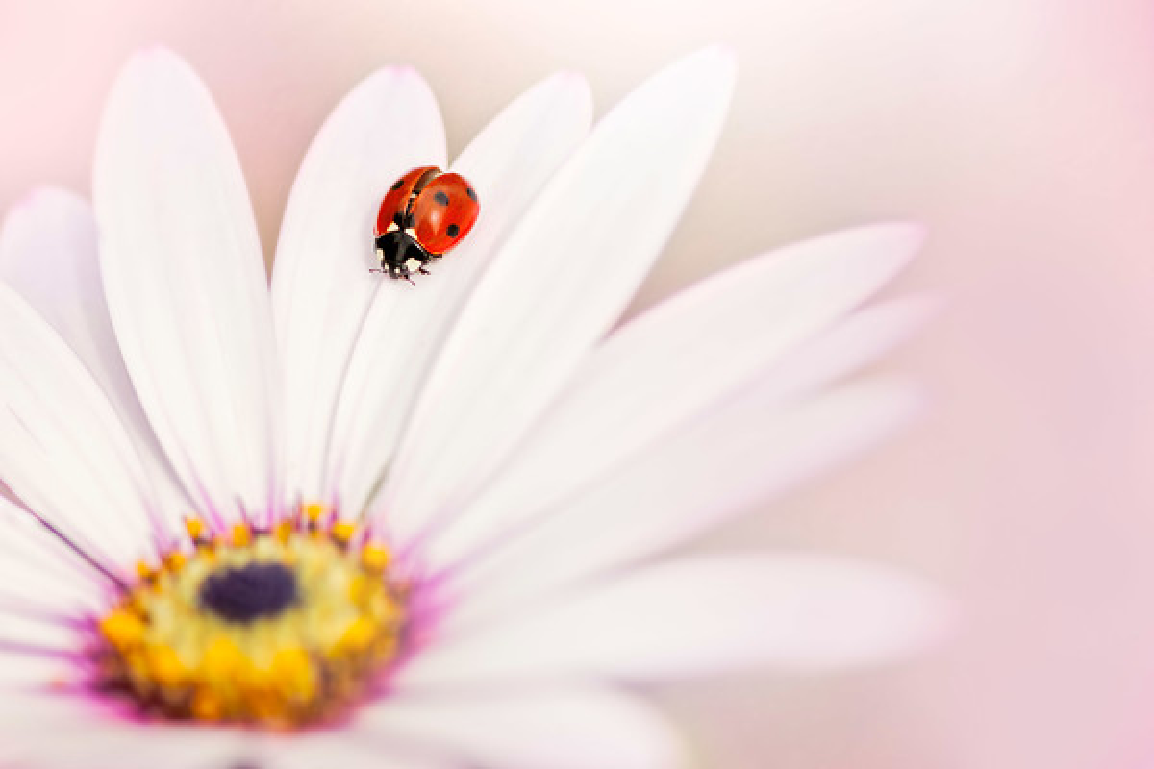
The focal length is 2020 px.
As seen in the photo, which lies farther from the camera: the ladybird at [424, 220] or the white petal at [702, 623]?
The ladybird
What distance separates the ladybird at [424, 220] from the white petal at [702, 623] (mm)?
33 mm
